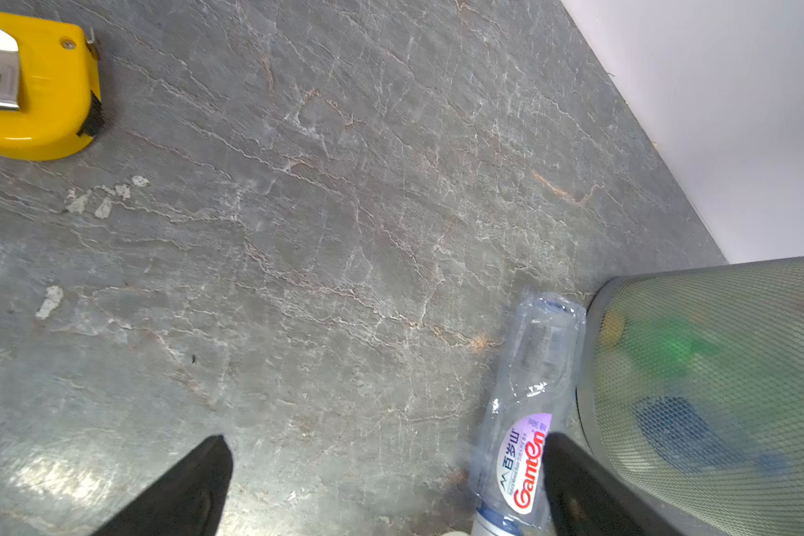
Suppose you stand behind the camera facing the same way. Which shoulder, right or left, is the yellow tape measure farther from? Right
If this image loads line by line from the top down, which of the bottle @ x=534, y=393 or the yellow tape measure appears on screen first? The yellow tape measure
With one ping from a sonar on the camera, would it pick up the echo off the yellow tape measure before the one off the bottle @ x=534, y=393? Yes
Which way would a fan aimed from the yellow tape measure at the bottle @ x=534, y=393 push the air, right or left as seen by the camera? Right
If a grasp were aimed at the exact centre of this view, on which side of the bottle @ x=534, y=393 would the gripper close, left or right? Left
